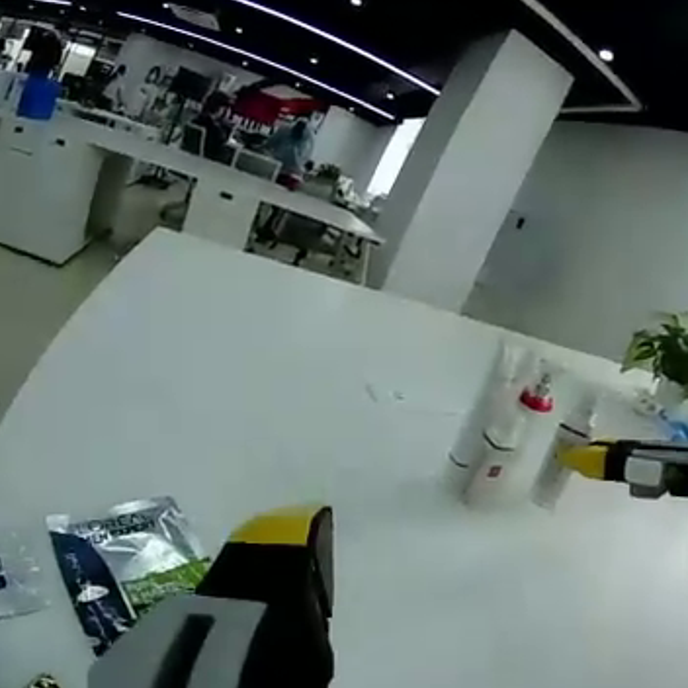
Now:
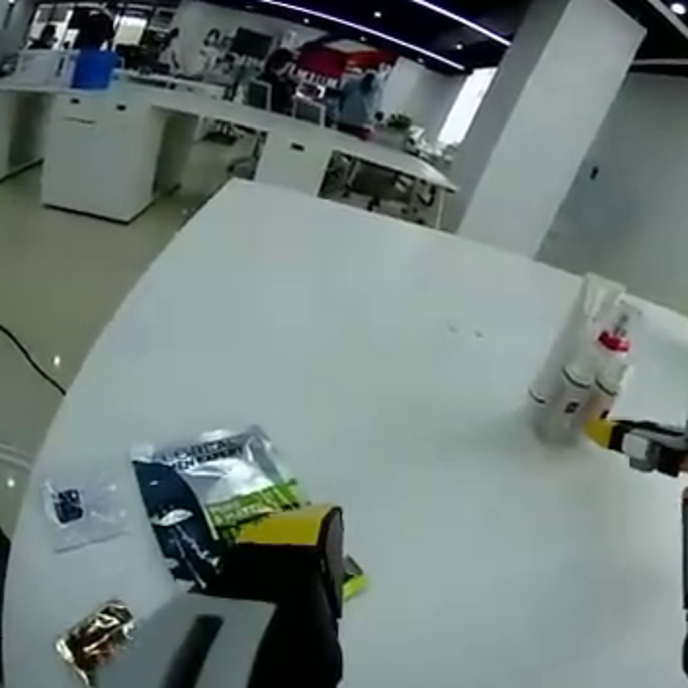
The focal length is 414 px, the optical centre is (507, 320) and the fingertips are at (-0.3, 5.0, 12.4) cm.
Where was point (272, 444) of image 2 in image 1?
[184, 517]
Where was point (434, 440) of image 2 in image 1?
[353, 511]
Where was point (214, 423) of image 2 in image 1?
[127, 496]
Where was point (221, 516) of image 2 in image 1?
[138, 594]
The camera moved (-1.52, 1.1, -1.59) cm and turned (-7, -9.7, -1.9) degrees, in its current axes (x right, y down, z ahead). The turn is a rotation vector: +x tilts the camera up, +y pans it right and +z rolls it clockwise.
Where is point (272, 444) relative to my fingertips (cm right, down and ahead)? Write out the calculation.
Same point in image 1: (184, 517)
Lens distortion: too large to triangulate
Depth by eye: about 27.1 cm
Right of the camera: about -18.0 cm
Down from the camera: about 9.6 cm
Offset = (right, down, depth) - fingertips = (-18.0, 9.6, 27.1) - (-0.3, 5.0, 12.4) = (-17.7, 4.6, 14.7) cm
Between the fingers? no
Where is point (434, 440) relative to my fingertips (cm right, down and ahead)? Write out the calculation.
Same point in image 1: (353, 511)
Lens distortion: too large to triangulate
Depth by eye: about 37.1 cm
Right of the camera: about -6.8 cm
Down from the camera: about 11.2 cm
Offset = (right, down, depth) - fingertips = (-6.8, 11.2, 37.1) - (-0.3, 5.0, 12.4) = (-6.5, 6.2, 24.7) cm
Between the fingers? no
